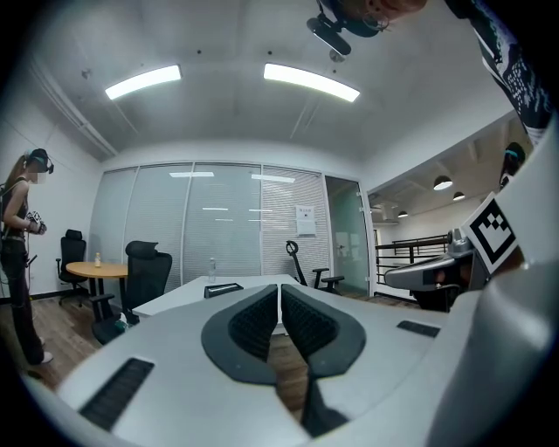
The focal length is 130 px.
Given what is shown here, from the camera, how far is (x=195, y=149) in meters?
1.83

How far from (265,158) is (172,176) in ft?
5.00

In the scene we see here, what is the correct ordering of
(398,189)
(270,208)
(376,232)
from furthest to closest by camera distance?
1. (376,232)
2. (398,189)
3. (270,208)

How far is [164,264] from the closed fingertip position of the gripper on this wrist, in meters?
1.24

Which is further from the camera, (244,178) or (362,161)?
(362,161)

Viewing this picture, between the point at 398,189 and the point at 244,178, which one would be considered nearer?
the point at 244,178

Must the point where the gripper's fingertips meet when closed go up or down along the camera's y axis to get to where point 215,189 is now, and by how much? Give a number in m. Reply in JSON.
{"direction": "up", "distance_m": 0.545}

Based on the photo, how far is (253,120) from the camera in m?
2.14

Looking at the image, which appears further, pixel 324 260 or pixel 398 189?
pixel 398 189

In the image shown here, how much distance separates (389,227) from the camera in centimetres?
301.9

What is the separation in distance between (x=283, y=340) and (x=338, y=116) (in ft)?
12.57

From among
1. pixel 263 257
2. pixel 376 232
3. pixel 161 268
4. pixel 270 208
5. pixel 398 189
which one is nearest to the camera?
pixel 161 268

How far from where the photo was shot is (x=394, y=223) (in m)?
2.99

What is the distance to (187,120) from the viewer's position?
6.181 feet

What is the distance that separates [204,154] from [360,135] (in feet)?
10.97

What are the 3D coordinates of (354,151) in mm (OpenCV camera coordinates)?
(1783, -1653, 2582)

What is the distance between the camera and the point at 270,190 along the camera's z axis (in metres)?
1.97

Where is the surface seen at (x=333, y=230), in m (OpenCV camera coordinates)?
(1.165, 0.156, 2.615)

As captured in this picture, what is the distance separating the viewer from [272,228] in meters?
1.86

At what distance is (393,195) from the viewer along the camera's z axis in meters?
2.59

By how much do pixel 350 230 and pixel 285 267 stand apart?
1.59m

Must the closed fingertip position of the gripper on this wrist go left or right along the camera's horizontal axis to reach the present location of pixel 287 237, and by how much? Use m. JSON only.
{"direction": "right", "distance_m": 0.145}

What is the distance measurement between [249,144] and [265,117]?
803 mm

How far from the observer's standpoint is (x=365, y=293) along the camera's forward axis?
207.0cm

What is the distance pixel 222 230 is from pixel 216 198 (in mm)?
467

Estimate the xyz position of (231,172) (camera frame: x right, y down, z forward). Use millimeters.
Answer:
(-709, -773, 1891)

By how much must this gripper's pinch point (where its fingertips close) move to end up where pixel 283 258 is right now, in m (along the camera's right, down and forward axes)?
(0.079, 0.458, 1.702)
